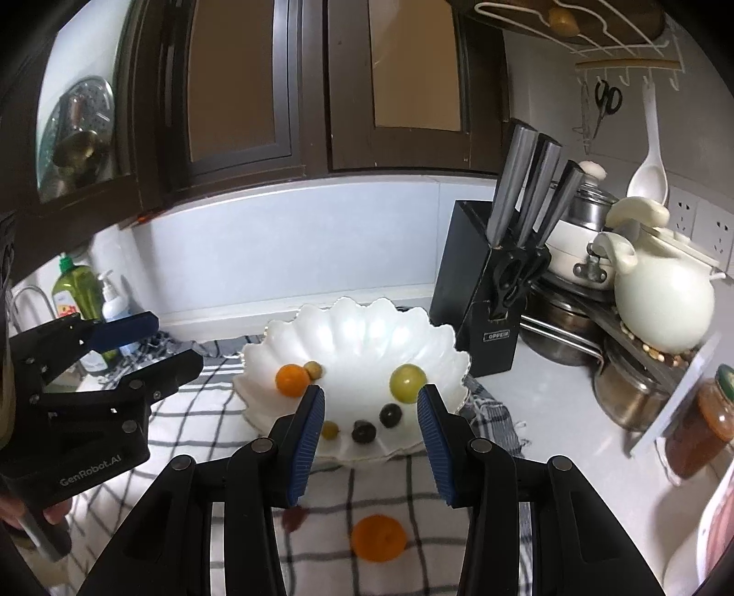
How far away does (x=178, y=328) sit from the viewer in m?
0.450

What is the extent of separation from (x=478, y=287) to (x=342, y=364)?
0.709 feet

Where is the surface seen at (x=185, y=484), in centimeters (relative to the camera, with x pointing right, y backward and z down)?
(-5.1, -5.5, 4.6)

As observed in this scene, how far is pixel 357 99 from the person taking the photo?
37.4 centimetres

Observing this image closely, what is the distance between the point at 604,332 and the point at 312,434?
425mm

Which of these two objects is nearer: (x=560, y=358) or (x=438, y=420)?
(x=438, y=420)

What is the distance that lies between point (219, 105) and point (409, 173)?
0.416 meters

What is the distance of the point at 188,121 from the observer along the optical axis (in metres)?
0.391

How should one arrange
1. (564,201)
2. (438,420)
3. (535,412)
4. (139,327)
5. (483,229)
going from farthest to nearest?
(535,412) > (483,229) > (564,201) > (139,327) > (438,420)

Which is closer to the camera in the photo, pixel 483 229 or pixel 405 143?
pixel 483 229

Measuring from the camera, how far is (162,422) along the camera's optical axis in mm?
301

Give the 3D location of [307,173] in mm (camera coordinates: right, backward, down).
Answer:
(-110, -434, -244)

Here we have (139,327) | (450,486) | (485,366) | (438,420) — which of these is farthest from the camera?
(485,366)

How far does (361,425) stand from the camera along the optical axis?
0.939ft

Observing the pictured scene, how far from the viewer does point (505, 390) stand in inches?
13.78

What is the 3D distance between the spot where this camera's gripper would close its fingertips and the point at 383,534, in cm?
14.8

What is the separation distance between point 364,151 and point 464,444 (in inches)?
18.64

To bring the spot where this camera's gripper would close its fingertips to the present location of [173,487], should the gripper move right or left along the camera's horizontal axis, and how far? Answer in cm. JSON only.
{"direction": "left", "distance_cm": 5.5}

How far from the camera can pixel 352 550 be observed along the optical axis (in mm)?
187

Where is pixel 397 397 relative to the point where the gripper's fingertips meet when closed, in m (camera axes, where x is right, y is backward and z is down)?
(0.030, -0.200, 0.061)

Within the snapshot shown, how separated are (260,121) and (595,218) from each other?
0.603m

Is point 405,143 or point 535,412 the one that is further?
point 405,143

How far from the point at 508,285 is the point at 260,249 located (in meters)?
0.367

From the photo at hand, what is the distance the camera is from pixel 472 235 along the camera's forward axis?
11.67 inches

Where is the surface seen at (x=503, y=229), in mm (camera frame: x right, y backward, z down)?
(131, -250, -86)

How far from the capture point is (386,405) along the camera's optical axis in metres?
0.306

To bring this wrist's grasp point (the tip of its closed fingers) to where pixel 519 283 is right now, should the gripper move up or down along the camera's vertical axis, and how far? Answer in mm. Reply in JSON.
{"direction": "up", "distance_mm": 73}
